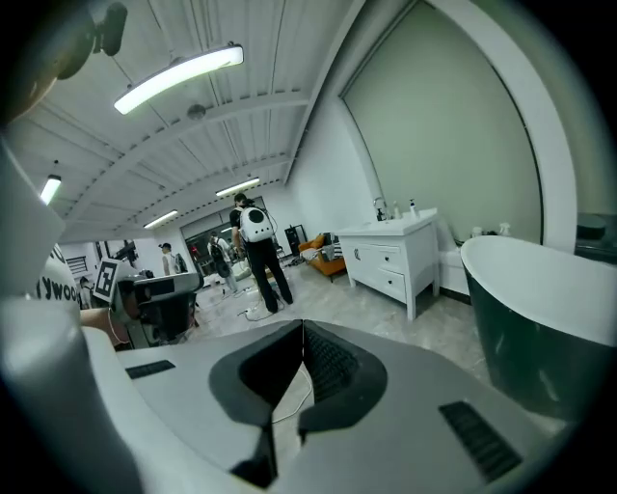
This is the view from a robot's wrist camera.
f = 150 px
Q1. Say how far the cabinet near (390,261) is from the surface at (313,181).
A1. 2.5 m

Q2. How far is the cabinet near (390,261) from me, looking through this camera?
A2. 1.1 m

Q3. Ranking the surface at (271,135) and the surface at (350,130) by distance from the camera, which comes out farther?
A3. the surface at (271,135)

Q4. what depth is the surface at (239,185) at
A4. 3.3 m

